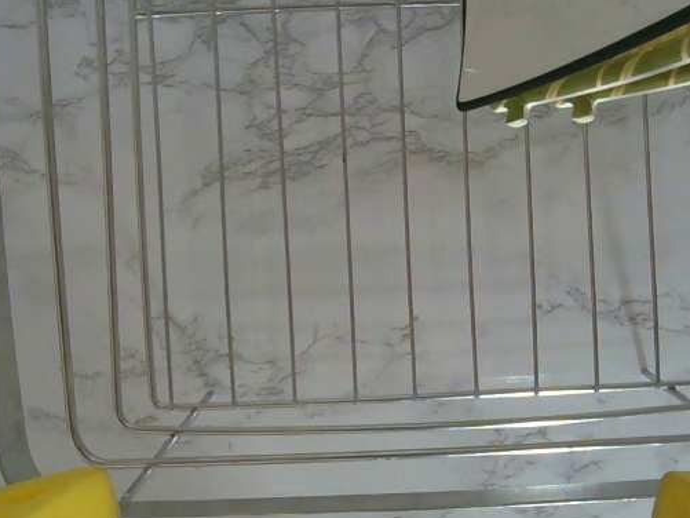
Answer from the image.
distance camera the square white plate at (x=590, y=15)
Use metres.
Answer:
0.197m
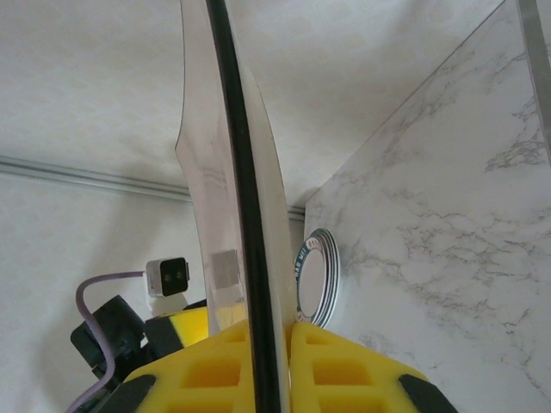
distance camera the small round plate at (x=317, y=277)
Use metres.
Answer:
0.650m
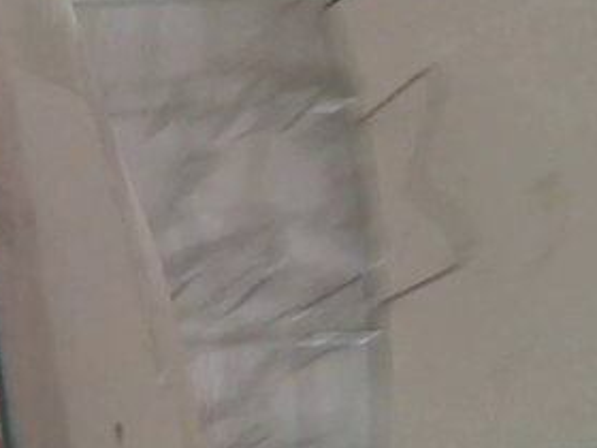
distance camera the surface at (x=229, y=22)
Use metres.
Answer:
0.428m
